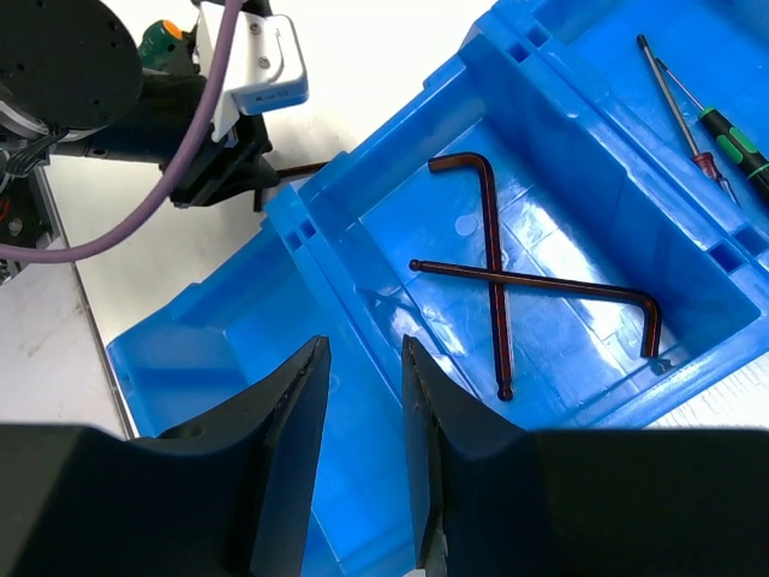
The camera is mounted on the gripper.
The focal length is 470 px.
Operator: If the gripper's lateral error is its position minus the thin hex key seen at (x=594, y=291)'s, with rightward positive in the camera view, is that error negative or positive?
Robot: negative
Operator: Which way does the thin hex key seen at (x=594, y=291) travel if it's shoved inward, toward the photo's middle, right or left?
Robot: left
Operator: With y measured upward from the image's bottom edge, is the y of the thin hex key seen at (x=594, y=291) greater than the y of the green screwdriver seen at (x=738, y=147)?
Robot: no
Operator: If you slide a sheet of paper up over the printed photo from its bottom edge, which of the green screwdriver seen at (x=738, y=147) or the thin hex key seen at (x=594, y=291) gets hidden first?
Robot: the thin hex key
